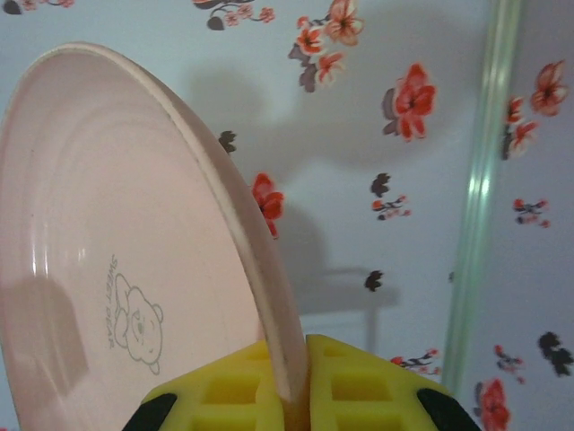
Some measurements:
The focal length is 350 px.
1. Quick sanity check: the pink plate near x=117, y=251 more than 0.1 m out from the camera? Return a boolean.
True
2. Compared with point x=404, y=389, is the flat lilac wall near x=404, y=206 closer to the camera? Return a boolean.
False
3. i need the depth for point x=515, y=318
Roughly 0.535 m.
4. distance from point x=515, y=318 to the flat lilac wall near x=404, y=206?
Roughly 0.241 m.
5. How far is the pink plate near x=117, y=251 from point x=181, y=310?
Roughly 0.047 m.
